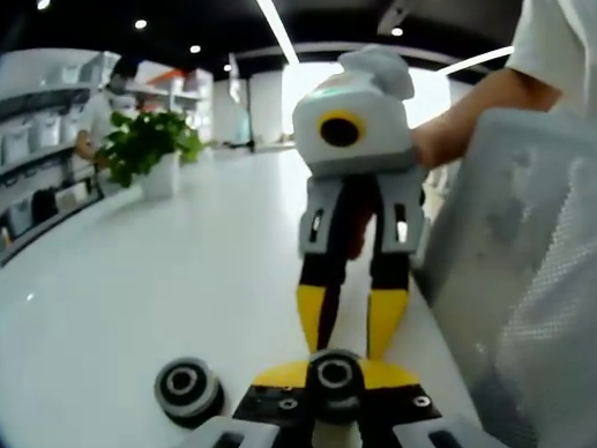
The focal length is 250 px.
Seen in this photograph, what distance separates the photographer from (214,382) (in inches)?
4.27

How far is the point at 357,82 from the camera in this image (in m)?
0.122

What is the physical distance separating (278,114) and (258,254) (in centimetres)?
515.5

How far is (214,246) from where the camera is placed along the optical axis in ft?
1.044

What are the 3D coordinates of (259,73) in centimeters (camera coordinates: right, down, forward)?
(-94.5, -328.4, 460.2)

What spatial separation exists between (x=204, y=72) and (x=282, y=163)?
4.349 metres

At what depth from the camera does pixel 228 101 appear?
460.4 centimetres

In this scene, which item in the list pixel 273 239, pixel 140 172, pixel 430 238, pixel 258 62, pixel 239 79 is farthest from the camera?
pixel 258 62

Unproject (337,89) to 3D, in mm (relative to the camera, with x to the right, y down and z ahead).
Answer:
(20, -76, 122)

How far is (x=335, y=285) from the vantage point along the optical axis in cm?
15.5

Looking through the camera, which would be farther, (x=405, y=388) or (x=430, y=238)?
(x=430, y=238)

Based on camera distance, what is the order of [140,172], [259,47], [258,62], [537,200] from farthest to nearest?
[258,62]
[259,47]
[140,172]
[537,200]

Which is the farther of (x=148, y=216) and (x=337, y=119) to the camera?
(x=148, y=216)

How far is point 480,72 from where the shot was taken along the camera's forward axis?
11.676 feet

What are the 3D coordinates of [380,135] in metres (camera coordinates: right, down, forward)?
(0.046, -0.053, 0.132)

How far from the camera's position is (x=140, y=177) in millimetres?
644

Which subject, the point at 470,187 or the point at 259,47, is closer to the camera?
the point at 470,187

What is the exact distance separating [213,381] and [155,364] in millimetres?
66

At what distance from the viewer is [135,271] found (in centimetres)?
26.6

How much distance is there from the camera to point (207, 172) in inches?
43.03

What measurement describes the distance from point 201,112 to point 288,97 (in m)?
1.823

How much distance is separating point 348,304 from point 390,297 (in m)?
0.074

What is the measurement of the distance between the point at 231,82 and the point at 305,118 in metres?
1.942
